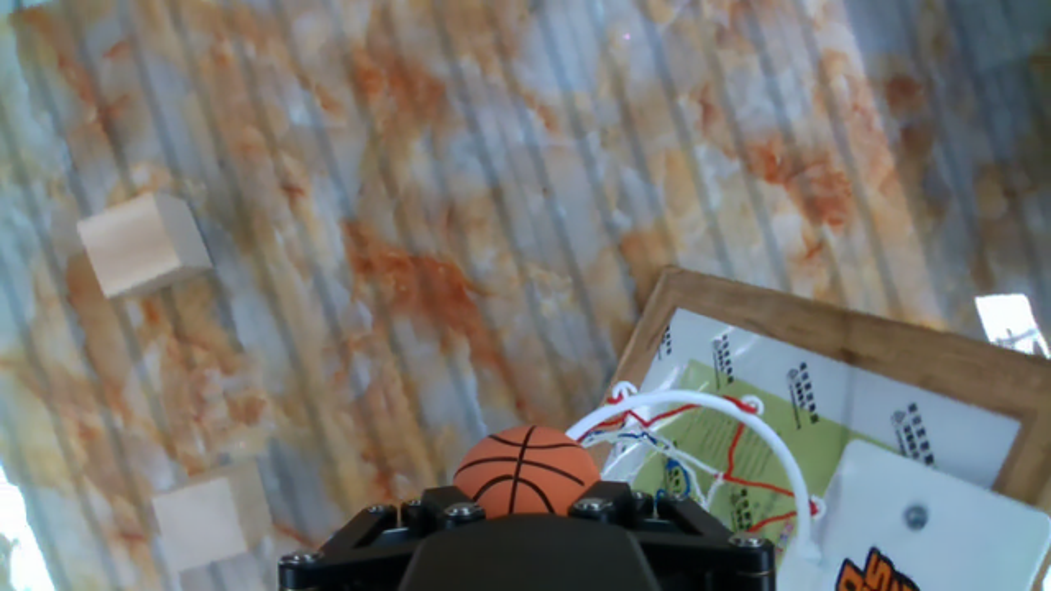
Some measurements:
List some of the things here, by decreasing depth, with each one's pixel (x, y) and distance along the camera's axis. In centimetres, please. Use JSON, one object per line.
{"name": "wooden block", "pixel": [219, 514], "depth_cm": 55.4}
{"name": "wooden block", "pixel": [146, 243], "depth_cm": 54.8}
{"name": "wooden framed board", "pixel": [1012, 384], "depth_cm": 32.1}

